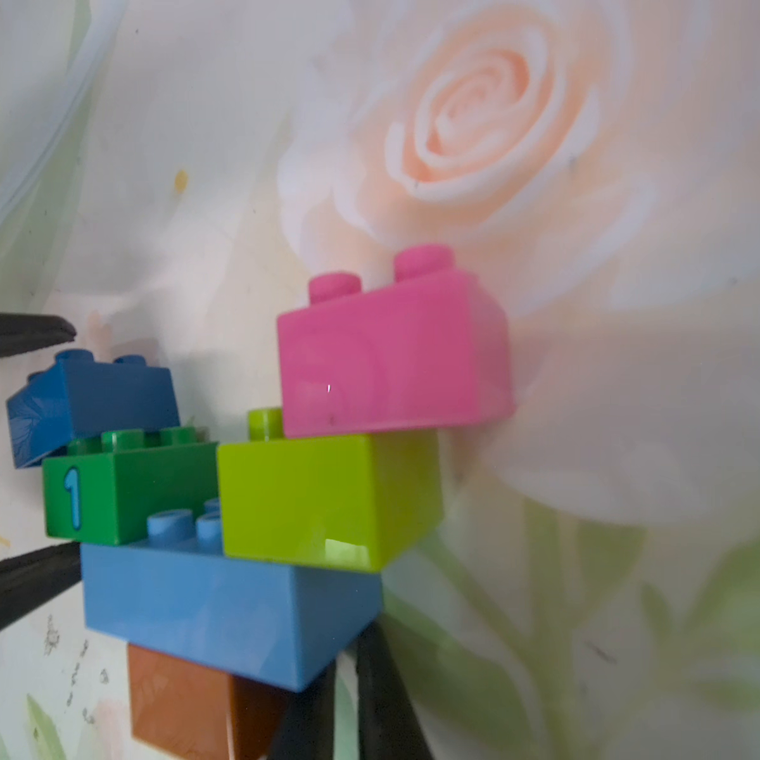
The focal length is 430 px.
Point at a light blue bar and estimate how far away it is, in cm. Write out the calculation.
Location: (229, 612)
Edge pixels: (214, 668), (235, 558)
Apparent size = sqrt((235 - 214)^2 + (668 - 558)^2) = 112 px
Actual size: about 2.1 cm
Distance = focal length * actual size / apparent size = 430 * 2.1 / 112 = 8.1 cm
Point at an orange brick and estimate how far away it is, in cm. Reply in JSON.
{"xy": [183, 703], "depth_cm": 8.6}
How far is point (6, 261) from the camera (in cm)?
19.0
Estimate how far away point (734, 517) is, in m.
0.067
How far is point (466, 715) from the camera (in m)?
0.088
